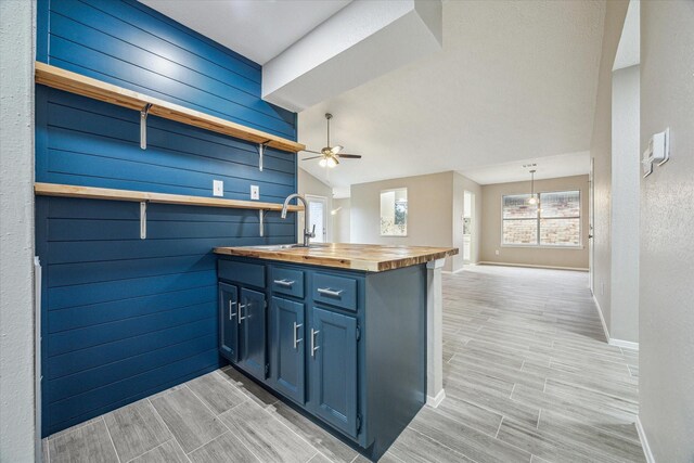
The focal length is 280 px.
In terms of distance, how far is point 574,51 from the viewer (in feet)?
9.89

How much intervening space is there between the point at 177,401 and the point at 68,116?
182cm

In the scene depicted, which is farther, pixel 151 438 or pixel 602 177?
pixel 602 177

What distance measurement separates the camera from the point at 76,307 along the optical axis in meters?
1.61

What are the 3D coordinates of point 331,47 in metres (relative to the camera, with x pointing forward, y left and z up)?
(1.93, 0.11, 1.28)

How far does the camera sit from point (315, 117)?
4.95m

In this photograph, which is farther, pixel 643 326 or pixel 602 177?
pixel 602 177

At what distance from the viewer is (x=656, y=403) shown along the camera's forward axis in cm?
117

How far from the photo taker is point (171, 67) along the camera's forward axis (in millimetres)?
1966

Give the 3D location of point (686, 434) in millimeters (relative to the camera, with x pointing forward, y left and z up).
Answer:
(882, -1079, -644)

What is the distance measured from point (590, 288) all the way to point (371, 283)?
542cm

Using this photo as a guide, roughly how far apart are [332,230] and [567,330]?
23.4 ft

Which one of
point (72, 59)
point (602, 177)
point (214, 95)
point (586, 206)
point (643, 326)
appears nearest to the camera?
point (643, 326)

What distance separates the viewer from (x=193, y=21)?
1.99 metres

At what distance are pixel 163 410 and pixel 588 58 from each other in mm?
5028

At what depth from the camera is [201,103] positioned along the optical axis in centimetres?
210

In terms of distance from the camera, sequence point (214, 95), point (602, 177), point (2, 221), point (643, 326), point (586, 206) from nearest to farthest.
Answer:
point (2, 221)
point (643, 326)
point (214, 95)
point (602, 177)
point (586, 206)

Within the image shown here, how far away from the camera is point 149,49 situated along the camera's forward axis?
186cm

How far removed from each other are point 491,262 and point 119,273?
902cm

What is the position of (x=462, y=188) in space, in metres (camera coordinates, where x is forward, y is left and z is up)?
(7.21, -2.99, 1.12)

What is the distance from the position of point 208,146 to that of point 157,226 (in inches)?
27.3

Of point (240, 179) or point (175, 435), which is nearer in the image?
point (175, 435)

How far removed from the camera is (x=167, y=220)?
1946 mm
